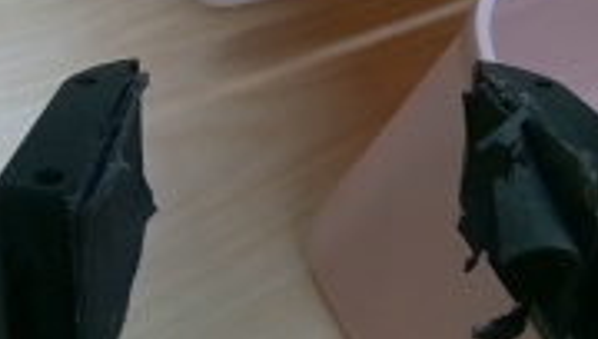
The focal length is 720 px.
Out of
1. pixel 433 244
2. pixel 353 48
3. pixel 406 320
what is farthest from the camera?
pixel 353 48

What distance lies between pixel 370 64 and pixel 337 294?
0.336ft

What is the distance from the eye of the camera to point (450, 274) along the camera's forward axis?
0.180 meters

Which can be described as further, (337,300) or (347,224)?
(337,300)

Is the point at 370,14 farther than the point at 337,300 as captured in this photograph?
Yes

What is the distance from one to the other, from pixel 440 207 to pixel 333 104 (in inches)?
4.38

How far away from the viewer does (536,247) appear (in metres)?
0.082

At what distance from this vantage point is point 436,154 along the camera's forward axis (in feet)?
0.559

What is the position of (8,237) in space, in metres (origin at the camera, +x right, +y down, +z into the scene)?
(-0.030, 0.007, 0.073)

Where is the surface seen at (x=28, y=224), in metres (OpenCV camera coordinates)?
(-0.028, 0.006, 0.073)

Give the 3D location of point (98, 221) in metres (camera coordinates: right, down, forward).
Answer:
(-0.021, 0.005, 0.077)

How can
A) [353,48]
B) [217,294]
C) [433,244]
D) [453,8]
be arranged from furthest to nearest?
[453,8], [353,48], [217,294], [433,244]

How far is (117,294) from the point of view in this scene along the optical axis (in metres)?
0.087

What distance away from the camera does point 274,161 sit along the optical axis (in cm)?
26.2

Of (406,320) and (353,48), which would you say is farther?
(353,48)

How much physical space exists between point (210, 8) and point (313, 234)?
0.101 m

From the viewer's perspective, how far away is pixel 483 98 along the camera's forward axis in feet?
0.338

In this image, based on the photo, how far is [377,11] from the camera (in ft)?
1.009

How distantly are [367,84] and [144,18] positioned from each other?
3.61 inches

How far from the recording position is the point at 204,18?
27.8 centimetres

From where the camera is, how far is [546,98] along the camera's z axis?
9.7cm

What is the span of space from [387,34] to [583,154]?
22.8 centimetres

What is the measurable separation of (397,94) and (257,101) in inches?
2.33
